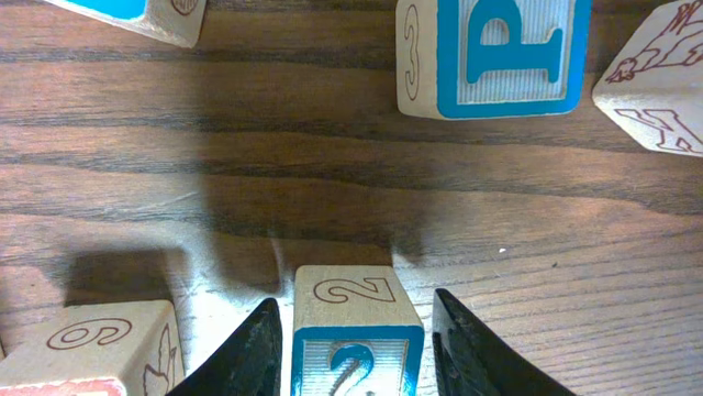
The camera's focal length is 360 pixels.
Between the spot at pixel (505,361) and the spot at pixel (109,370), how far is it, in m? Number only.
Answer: 0.080
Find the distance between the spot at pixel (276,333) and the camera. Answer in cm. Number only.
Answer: 9.0
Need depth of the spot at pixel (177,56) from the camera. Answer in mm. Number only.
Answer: 87
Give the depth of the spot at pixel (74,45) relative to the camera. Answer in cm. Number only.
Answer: 8.3
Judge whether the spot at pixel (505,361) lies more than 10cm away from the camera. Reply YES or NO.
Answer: NO
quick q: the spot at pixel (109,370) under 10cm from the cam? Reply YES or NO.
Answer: YES
